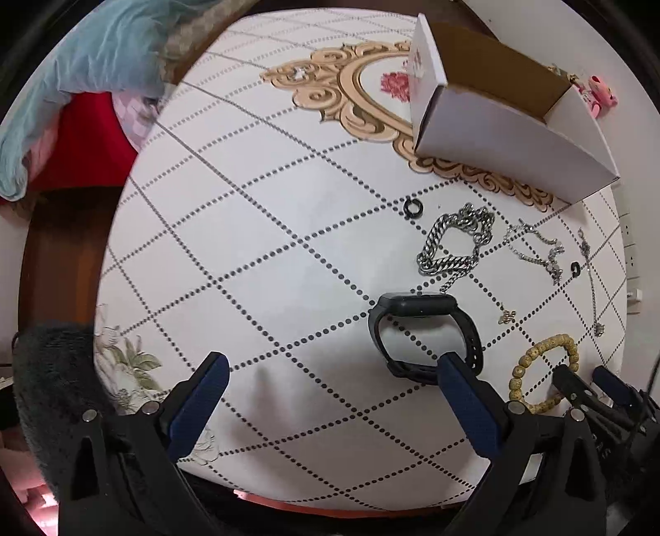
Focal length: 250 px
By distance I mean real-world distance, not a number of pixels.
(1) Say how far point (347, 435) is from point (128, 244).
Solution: 226 mm
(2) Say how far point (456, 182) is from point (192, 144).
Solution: 219 mm
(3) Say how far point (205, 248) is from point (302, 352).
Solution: 97 mm
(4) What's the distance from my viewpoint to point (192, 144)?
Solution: 174 mm
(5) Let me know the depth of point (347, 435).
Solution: 141 mm
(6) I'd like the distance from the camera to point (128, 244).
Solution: 163 mm
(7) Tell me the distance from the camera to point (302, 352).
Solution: 149 mm
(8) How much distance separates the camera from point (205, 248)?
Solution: 160 mm
